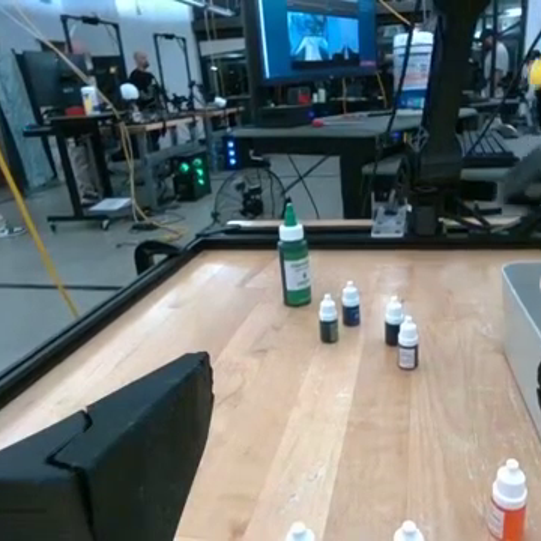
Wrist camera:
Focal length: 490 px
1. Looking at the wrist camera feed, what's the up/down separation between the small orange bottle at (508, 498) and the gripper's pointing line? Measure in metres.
0.146 down
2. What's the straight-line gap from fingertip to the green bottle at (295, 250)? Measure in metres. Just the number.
0.447
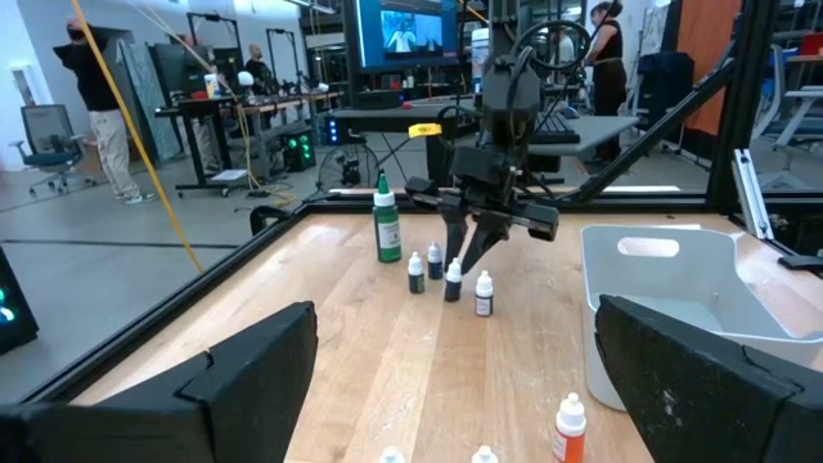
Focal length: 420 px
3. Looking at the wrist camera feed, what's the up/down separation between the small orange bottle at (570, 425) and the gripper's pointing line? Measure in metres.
0.146 down
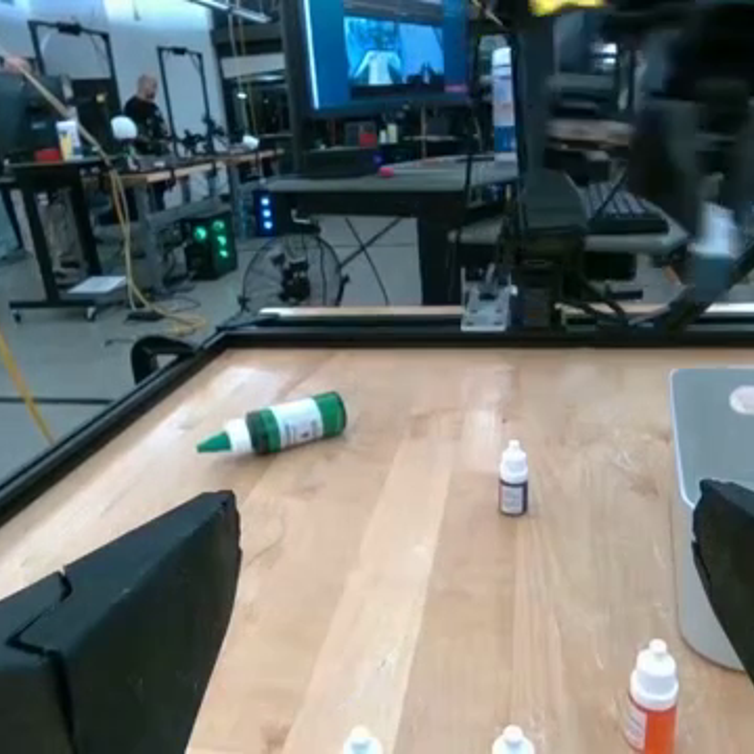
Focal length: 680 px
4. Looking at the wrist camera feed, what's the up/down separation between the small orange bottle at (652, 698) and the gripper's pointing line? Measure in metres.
0.147 down
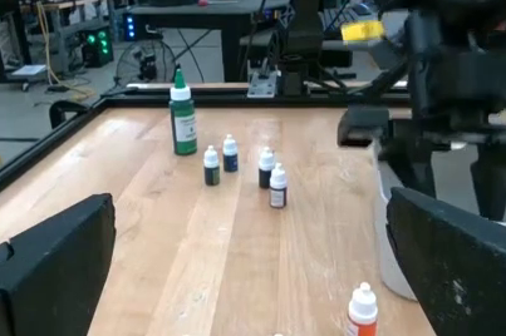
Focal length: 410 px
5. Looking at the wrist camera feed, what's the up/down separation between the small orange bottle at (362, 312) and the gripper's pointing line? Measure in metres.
0.145 down
